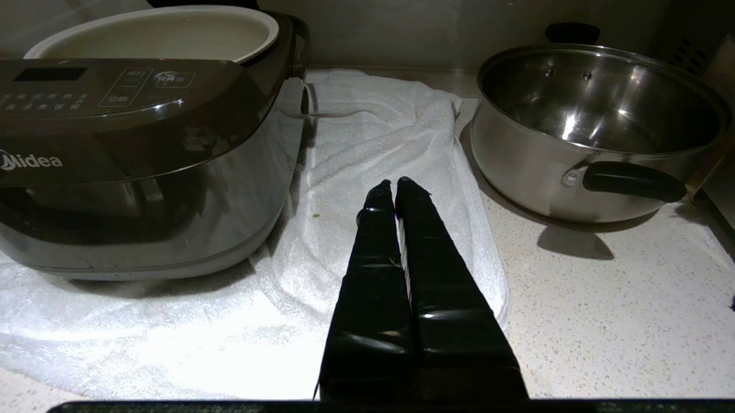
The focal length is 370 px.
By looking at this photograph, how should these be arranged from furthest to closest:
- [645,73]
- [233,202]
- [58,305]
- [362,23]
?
[362,23]
[645,73]
[58,305]
[233,202]

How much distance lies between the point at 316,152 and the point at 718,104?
17.10 inches

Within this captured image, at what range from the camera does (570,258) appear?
37.9cm

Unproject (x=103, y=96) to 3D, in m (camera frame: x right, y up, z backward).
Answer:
(-0.165, 0.071, -0.228)

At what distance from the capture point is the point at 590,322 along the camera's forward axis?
0.332 metres

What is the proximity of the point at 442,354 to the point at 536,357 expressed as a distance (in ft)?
0.951

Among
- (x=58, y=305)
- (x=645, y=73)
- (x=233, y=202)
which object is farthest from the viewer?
(x=645, y=73)

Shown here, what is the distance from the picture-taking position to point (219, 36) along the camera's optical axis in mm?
467

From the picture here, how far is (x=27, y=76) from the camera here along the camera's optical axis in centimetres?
24.0

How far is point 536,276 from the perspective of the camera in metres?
0.365

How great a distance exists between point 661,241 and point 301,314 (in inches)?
14.95

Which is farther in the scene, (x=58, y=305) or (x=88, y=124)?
(x=58, y=305)

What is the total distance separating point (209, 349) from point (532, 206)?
0.342 m

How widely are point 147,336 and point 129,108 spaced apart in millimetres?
200

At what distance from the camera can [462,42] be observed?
0.582m

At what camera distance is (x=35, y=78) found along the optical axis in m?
0.239

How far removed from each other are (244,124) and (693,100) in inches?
17.86

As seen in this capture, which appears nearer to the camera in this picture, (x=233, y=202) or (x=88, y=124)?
(x=88, y=124)

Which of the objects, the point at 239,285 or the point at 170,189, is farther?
the point at 239,285

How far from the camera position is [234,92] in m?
0.252

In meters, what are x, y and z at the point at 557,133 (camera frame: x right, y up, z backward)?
(0.244, 0.101, -0.480)

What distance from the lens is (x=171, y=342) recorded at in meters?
0.314

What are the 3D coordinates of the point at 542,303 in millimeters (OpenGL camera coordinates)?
(161, -87, -345)
